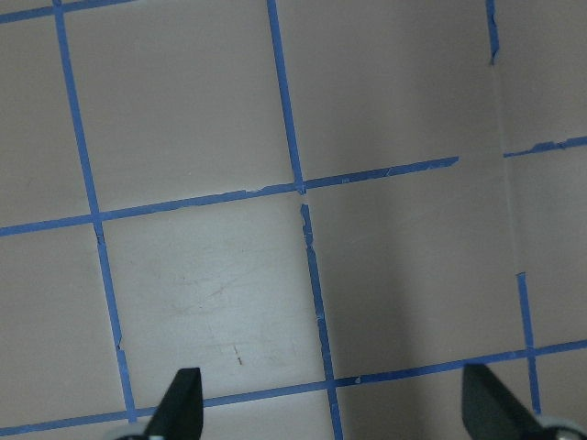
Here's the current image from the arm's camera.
(1) Please report the distance between the lens and point (37, 283). (in mm)
Solution: Close to 501 millimetres.
(2) Please report the distance between the lens and point (344, 280). (in mm)
Solution: Close to 503 millimetres.
(3) Please report the distance between the lens and point (39, 337). (in mm)
Solution: Close to 506 millimetres.
(4) Please report the distance between the lens and point (483, 261). (in mm)
Solution: Close to 502 millimetres.
(5) Please report the distance between the lens and point (171, 149). (in mm)
Solution: Close to 492 millimetres.
